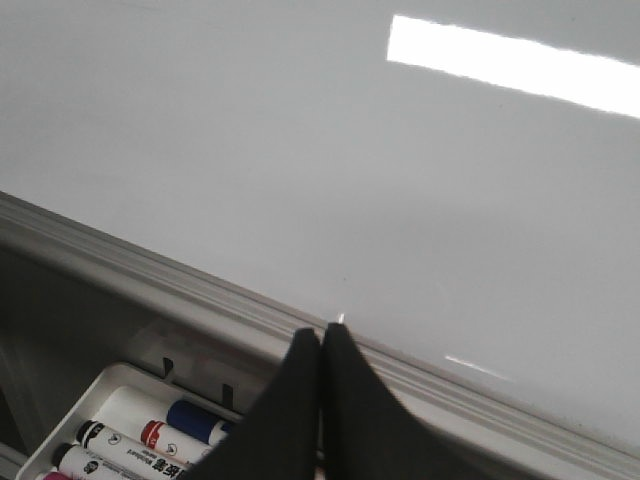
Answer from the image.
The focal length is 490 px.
how far away is the white tray at pixel 95,393 from the camera in this shot
~289 mm
distance from camera to the rail at pixel 151,271?
~195 mm
which one closer to camera, pixel 440,103 or pixel 239,454?
pixel 239,454
How far does the camera sit from pixel 449,205?
~181 mm
How far away from the viewer does pixel 624,42 sit?
~199 mm
When you look at this picture and think about how far things are from the camera, which would you say is nearer, pixel 334,409 or pixel 393,231?
pixel 334,409
